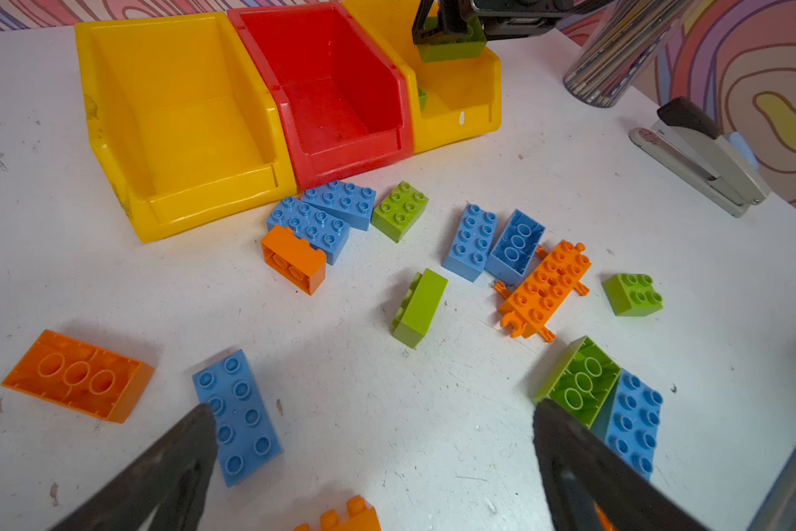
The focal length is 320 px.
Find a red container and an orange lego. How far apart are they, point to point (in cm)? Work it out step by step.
Red container: pixel (334, 81), depth ≈ 39.5 cm
Orange lego: pixel (79, 376), depth ≈ 19.5 cm
Difference in the image plane ≈ 29.8 cm
Depth difference = 39.5 - 19.5 = 20.0 cm
Distance = √(difference in the image plane² + depth difference²) = √(29.8² + 20.0²) = 35.9 cm
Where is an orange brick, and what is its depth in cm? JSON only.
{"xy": [289, 254], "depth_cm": 23.6}
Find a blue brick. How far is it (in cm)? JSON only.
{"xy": [227, 388], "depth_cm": 19.8}
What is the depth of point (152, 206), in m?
0.227
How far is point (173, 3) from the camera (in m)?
0.449
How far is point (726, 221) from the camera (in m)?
0.377
